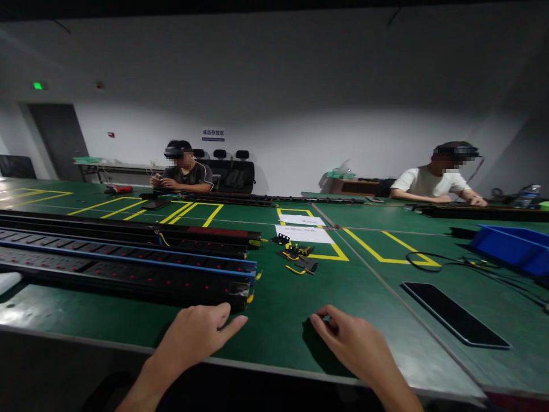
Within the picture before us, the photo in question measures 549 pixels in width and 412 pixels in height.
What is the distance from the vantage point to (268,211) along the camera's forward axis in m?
1.00

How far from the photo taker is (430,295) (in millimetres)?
511

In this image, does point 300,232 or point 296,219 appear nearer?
point 300,232

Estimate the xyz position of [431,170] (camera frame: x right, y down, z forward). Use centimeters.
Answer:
(131.0, -40.8, 180.2)

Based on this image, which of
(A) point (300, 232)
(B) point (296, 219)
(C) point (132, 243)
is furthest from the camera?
(B) point (296, 219)

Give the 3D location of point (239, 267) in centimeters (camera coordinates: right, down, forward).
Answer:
(-8.9, 20.4, 43.7)

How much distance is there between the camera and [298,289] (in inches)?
17.54

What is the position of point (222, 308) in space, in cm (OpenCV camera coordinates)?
(-9.4, 24.3, 30.6)

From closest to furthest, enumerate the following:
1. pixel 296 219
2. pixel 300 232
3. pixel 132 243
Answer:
1. pixel 132 243
2. pixel 300 232
3. pixel 296 219

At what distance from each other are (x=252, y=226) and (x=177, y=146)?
1078 millimetres

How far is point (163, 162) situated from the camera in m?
2.94

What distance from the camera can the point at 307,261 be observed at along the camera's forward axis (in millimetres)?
571

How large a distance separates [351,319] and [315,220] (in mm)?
634

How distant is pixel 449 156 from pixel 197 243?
2163mm

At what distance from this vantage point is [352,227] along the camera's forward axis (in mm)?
931

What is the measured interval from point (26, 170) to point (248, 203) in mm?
2270

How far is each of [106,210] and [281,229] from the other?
34.60 inches

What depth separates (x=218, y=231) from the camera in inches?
23.67

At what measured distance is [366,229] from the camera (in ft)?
3.10

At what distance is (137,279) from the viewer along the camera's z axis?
0.34 m

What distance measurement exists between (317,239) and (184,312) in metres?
0.56

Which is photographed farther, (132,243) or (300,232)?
(300,232)
